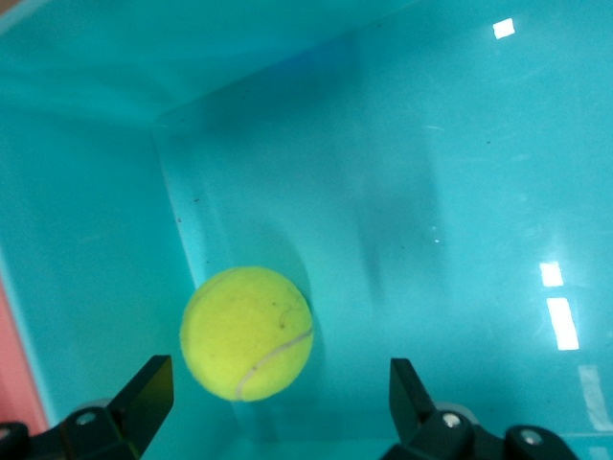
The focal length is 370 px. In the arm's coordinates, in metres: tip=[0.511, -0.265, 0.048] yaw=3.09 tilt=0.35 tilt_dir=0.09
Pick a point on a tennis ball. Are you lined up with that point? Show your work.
Tennis ball: pixel (247, 321)
Spot straight below the gripper: (290, 359)
Offset right in the picture ~ -0.017 m
Offset up in the picture ~ 0.019 m
Picture right, in the arm's axes = (cos(yaw), sin(yaw)) = (cos(3.09), sin(3.09)) = (-0.999, 0.052)
Picture up, in the arm's axes = (-sin(yaw), cos(yaw)) = (-0.052, -0.999)
Move = offset right * picture right + offset up * picture up = -0.017 * (-0.999, 0.052) + 0.019 * (-0.052, -0.999) = (0.016, -0.020) m
Goal = tip + move = (0.511, -0.265) + (0.016, -0.020) = (0.527, -0.285) m
Length of the move = sqrt(0.016**2 + (-0.020)**2) = 0.026 m
Lined up (within 0.02 m)? 0.026 >= 0.02, so no
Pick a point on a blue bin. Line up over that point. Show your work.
Blue bin: pixel (407, 157)
Spot straight below the gripper: (290, 359)
Offset right in the picture ~ 0.046 m
Offset up in the picture ~ 0.091 m
Picture right, in the arm's axes = (cos(yaw), sin(yaw)) = (cos(3.09), sin(3.09)) = (-0.999, 0.052)
Picture up, in the arm's axes = (-sin(yaw), cos(yaw)) = (-0.052, -0.999)
Move = offset right * picture right + offset up * picture up = 0.046 * (-0.999, 0.052) + 0.091 * (-0.052, -0.999) = (-0.051, -0.089) m
Goal = tip + move = (0.511, -0.265) + (-0.051, -0.089) = (0.460, -0.354) m
Length of the move = sqrt((-0.051)**2 + (-0.089)**2) = 0.103 m
Lined up to begin with (within 0.02 m)? 0.103 >= 0.02, so no
